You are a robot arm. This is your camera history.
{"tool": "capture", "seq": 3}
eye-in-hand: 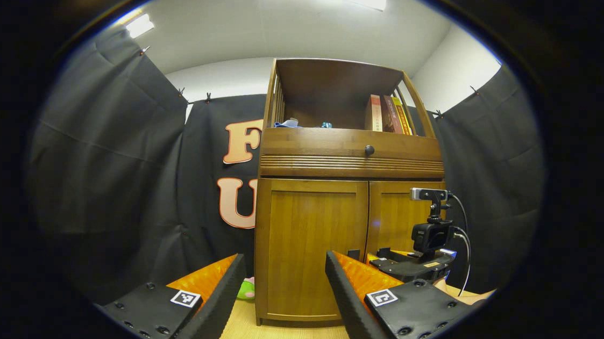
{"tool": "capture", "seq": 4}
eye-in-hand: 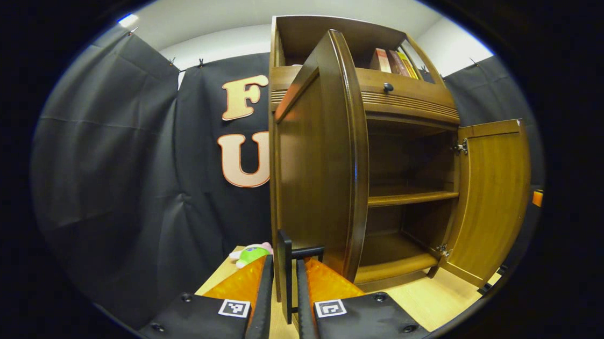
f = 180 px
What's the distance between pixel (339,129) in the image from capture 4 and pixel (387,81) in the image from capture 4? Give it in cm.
36.8

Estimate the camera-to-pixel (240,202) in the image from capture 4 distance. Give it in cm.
86.6

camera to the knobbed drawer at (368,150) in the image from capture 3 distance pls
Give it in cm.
41.9

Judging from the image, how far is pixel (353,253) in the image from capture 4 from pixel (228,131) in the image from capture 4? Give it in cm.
88.6

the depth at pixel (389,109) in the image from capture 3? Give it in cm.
62.1

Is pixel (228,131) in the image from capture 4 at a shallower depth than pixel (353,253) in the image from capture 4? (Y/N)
N

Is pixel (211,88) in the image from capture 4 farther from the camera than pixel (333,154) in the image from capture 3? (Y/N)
Y

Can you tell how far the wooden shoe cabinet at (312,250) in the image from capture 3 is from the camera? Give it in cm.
38.1

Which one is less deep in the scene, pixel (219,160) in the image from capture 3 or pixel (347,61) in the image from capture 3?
pixel (347,61) in the image from capture 3

